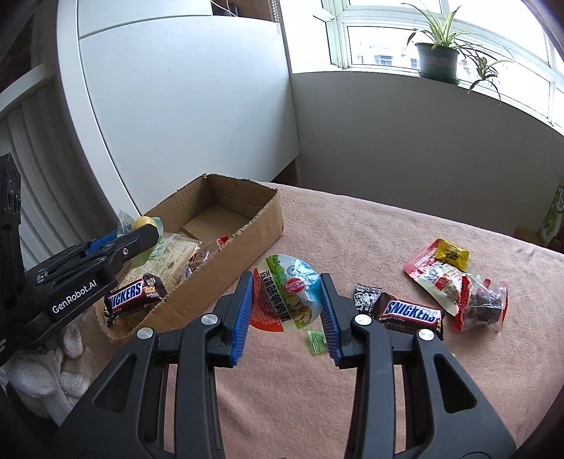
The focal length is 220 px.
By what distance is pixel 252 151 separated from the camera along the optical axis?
56.7 centimetres

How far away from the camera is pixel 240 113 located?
488mm

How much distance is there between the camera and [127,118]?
25.2 cm

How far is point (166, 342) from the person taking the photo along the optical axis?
0.212 ft

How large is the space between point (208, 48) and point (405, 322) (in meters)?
0.57

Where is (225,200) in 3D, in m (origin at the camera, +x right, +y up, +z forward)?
(-0.096, 0.037, 0.353)

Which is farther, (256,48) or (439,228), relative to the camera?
(256,48)

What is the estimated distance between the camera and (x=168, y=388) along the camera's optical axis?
14.2 cm

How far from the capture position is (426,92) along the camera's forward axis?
1.463 feet

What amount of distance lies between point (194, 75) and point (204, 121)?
0.11 metres

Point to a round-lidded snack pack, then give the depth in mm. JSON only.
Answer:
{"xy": [285, 296], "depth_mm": 102}

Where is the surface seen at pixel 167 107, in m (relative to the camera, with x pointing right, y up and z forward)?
(-0.210, 0.210, 0.314)

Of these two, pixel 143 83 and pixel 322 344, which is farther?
pixel 143 83

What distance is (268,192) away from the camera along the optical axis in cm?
27.5

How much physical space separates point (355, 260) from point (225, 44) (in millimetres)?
524

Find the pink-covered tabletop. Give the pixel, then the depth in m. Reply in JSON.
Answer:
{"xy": [352, 226], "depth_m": 0.286}

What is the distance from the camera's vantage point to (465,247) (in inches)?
8.55

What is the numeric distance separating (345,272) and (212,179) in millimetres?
255

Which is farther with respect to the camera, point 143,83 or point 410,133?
point 410,133
